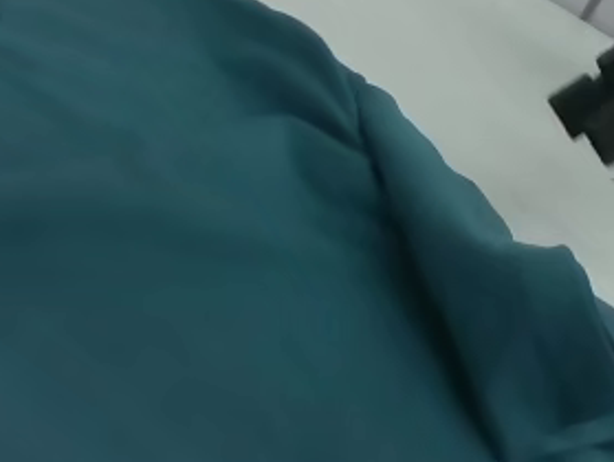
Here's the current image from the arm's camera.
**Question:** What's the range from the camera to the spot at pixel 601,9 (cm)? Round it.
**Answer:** 81 centimeters

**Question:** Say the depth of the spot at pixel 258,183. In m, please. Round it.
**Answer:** 0.48 meters

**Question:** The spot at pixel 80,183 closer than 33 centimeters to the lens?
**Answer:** nope

